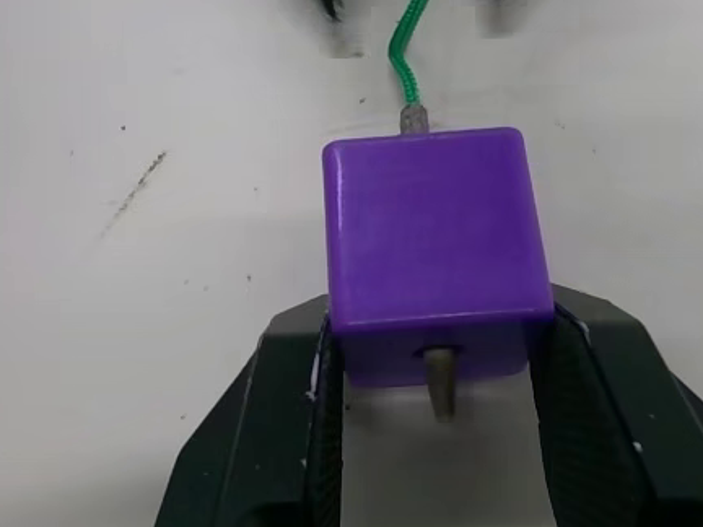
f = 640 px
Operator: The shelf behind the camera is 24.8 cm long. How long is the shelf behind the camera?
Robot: 24.8 cm
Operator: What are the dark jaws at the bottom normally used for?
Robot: They are used to grasp and hold objects.
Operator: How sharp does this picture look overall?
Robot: Slightly soft, but clear enough
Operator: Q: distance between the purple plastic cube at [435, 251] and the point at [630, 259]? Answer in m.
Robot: 0.048
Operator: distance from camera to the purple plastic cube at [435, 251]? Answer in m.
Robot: 0.081
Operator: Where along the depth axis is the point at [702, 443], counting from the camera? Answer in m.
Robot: 0.061
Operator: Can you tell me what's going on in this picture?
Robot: A dark two-fingered gripper is holding a purple cube with a green cord coming from it, above a pale, marked surface.
